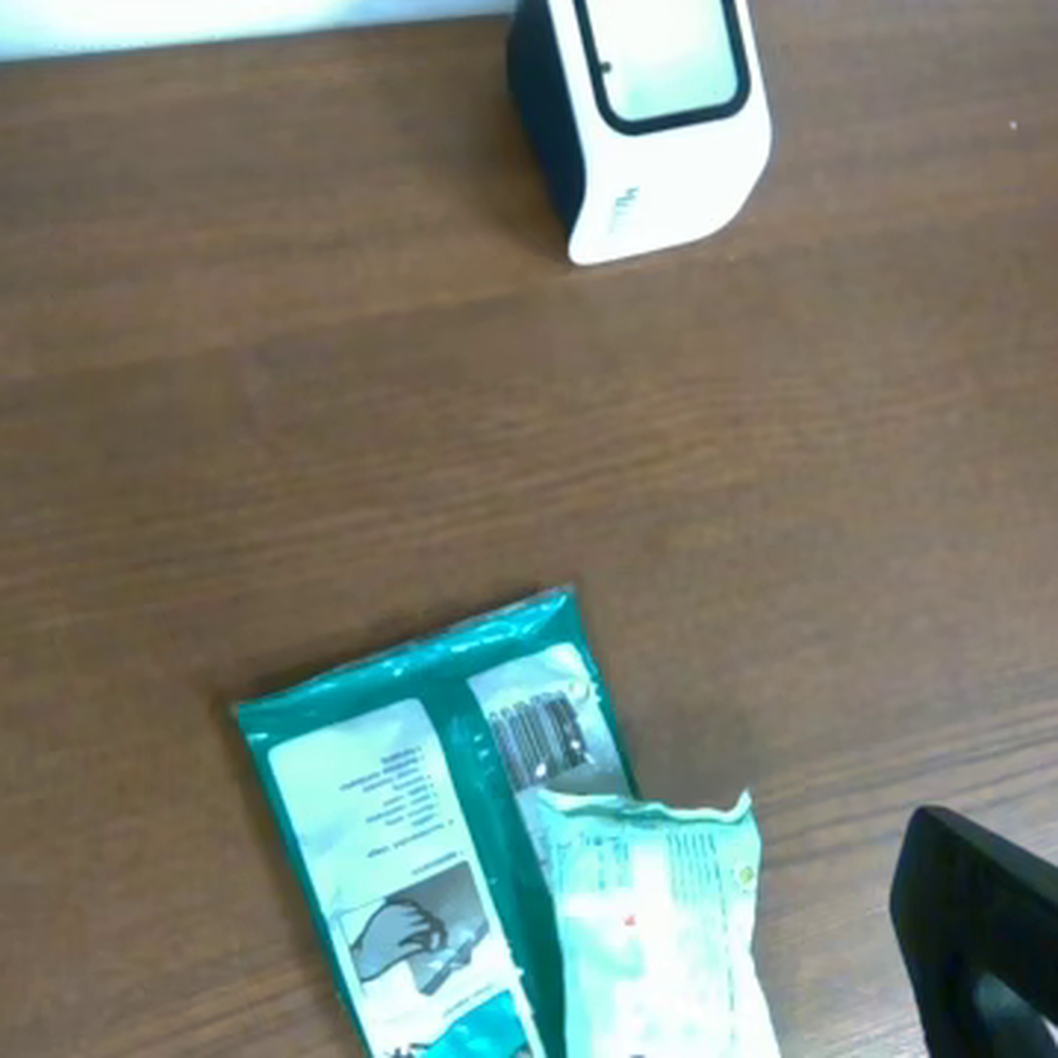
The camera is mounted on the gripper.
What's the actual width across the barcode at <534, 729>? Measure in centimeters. 3 centimeters
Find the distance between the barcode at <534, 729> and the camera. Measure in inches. Its depth is about 14 inches.
